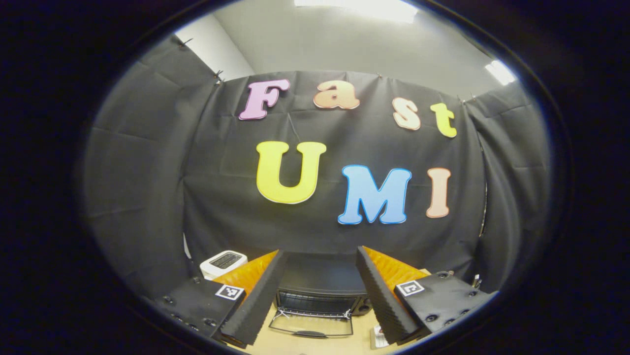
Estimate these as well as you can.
Check if pixel (353, 151) is closer to camera than the open-doored electric oven at (320, 288).
no
I'm trying to tell which is farther from the camera, pixel (242, 262) or pixel (434, 141).
pixel (434, 141)
Find the distance between pixel (416, 190) and the camera.
70.6 centimetres
